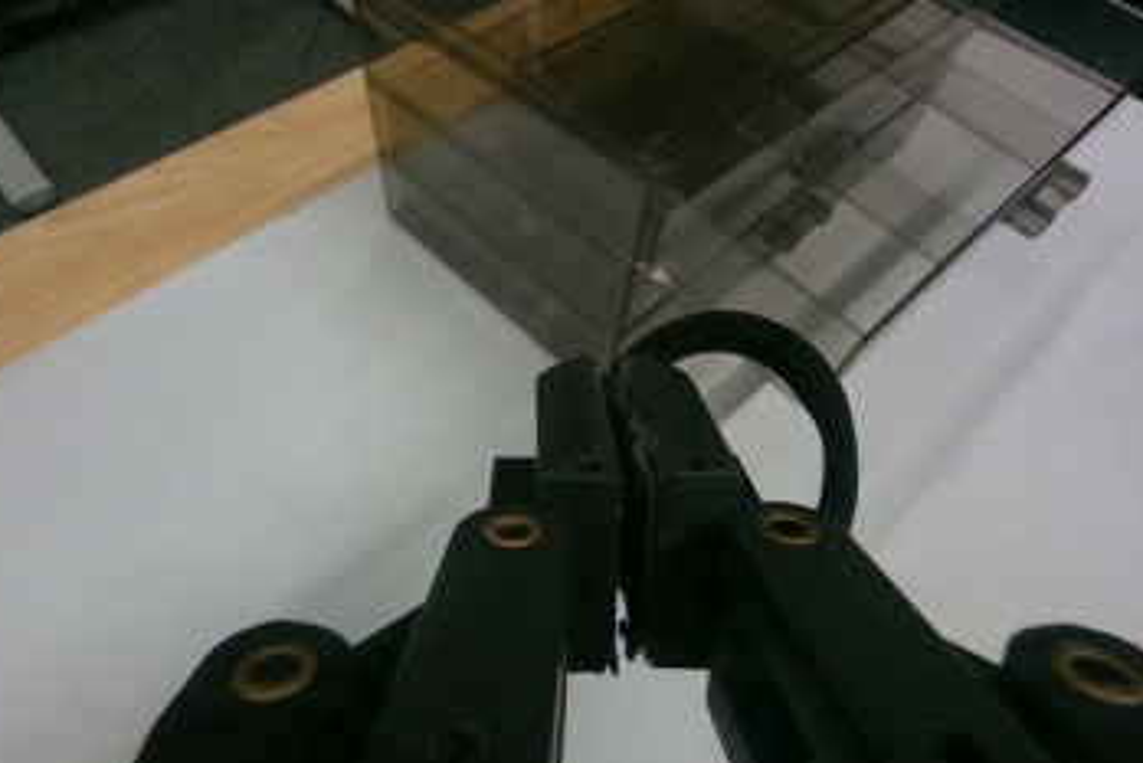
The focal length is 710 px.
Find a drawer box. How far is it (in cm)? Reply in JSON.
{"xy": [761, 148], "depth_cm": 22.3}
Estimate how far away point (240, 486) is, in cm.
24.7
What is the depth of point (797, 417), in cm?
27.3
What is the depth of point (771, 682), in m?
0.07
